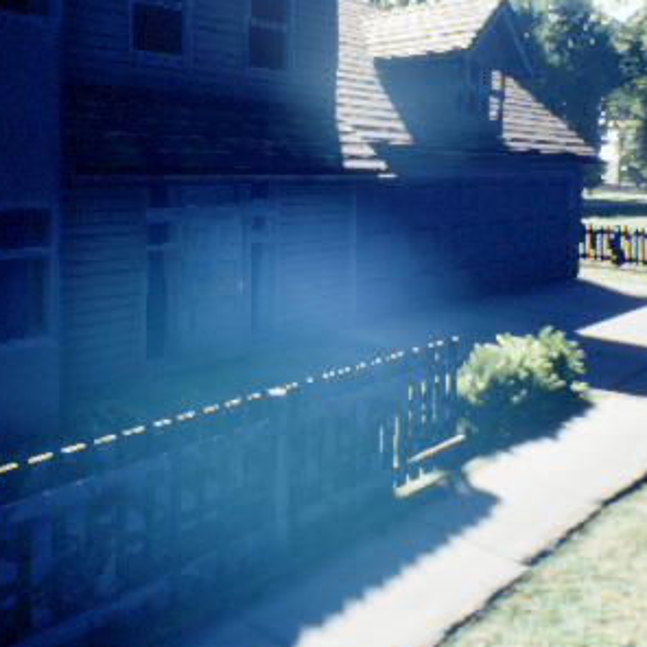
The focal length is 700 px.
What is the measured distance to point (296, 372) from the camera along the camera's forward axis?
10515mm

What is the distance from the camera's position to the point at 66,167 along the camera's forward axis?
8139 mm

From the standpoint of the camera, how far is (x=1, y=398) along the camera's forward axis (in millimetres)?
7839

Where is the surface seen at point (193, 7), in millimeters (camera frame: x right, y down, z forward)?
(-1911, -4622, 9638)

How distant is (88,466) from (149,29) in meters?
6.14

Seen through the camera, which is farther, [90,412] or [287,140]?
[287,140]

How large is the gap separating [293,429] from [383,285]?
8.42m

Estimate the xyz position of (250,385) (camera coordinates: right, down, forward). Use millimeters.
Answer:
(-979, 760, 9917)

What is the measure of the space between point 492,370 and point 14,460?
5098mm

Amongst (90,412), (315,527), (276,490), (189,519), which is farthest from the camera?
(90,412)

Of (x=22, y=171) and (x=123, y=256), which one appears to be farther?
(x=123, y=256)

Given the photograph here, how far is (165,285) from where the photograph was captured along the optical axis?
10606 mm

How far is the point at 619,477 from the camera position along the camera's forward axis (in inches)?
270

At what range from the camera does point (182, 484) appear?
501 centimetres

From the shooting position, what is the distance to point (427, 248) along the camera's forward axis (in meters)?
14.6

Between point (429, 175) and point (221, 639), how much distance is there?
11.1 m

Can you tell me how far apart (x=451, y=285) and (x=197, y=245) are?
6.78m

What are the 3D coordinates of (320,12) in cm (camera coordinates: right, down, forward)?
(-7, -542, 1139)

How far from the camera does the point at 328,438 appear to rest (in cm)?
597

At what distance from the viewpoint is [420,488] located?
21.8 ft

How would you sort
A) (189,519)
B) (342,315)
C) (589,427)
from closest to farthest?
(189,519)
(589,427)
(342,315)

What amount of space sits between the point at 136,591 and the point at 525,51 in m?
14.6
